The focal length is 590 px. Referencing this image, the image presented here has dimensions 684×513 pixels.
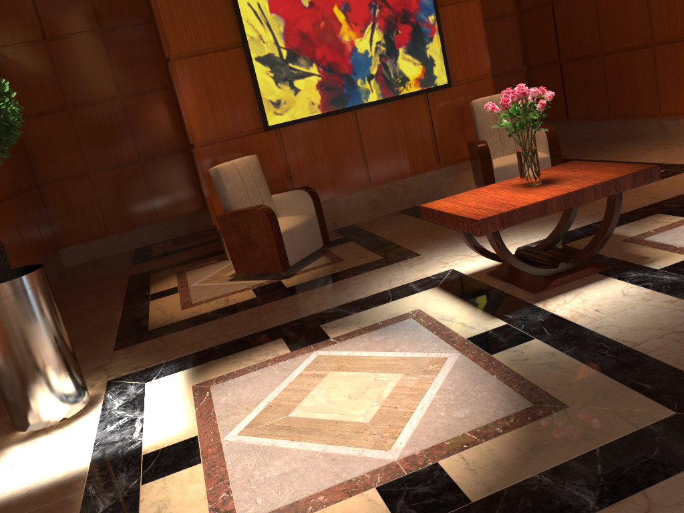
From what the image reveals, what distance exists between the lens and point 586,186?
3.18 meters

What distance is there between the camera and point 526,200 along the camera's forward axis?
3.20m

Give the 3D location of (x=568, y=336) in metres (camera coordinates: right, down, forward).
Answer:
(1.04, 0.48, 2.73)

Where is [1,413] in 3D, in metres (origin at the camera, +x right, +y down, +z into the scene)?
(-1.93, 1.03, 3.36)

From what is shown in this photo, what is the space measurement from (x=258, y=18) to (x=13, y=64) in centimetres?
338

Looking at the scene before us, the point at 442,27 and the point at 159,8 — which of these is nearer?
the point at 159,8

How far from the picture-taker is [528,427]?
84.4 inches

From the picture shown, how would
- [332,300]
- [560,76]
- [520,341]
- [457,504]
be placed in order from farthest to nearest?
[560,76] → [332,300] → [520,341] → [457,504]

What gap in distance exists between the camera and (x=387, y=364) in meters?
2.87

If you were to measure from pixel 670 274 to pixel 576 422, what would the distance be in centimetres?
146

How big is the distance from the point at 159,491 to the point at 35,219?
5170mm

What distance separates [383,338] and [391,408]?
0.72 meters

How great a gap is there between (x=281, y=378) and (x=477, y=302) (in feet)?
3.90

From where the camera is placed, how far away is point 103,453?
8.72ft

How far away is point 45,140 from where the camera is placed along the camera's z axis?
23.3 feet

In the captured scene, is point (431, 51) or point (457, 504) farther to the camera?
point (431, 51)

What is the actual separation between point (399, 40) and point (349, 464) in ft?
15.2

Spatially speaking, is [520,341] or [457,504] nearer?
[457,504]

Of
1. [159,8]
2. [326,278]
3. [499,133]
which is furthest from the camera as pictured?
[499,133]

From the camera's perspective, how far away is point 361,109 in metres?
5.93

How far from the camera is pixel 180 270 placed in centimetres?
585

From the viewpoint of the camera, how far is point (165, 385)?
323 centimetres

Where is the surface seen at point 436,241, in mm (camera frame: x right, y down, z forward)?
(765, 70, 4791)
